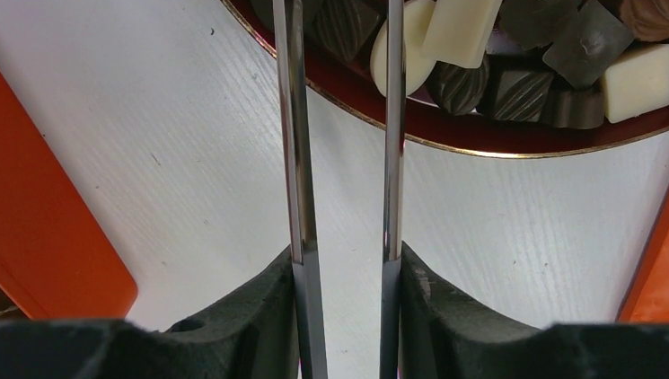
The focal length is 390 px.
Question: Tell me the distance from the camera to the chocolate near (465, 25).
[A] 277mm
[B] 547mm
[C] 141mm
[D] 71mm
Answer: C

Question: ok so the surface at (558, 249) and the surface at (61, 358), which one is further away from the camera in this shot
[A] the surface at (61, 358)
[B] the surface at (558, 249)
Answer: B

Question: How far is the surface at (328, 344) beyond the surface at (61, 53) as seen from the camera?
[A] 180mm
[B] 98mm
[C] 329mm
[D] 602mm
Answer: B

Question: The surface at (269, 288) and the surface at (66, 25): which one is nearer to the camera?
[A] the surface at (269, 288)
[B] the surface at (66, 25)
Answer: A

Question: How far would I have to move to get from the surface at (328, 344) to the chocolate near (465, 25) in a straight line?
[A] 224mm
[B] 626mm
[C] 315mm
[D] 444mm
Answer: A

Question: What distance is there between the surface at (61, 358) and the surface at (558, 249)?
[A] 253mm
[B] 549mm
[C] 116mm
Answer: A

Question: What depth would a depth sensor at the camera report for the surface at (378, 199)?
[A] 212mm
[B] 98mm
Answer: A

